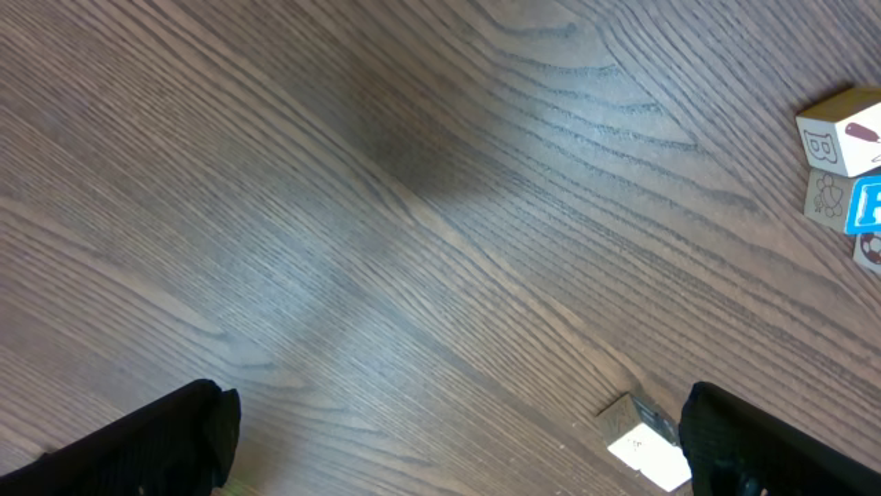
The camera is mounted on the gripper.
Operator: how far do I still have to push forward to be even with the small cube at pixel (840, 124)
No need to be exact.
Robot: 141 millimeters
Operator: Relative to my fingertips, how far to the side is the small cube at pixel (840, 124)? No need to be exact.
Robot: 186 millimeters right
